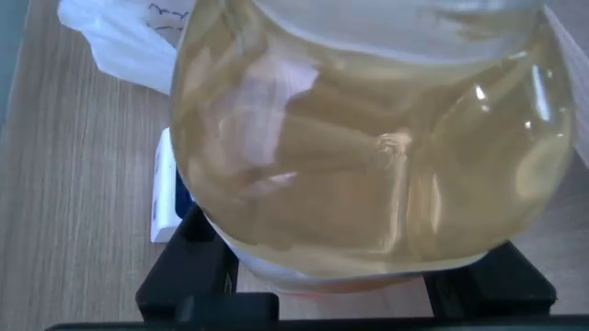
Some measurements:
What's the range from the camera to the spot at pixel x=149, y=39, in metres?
Looks like 0.266 m.
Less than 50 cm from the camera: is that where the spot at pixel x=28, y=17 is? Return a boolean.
true
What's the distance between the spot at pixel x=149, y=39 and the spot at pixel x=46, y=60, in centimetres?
12.4 cm or so.
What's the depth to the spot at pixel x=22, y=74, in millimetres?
Maybe 283 mm.
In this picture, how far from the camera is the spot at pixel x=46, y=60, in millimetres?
Somewhere near 298 mm.
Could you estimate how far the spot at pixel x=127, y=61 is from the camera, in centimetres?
Estimated at 28.6 cm.
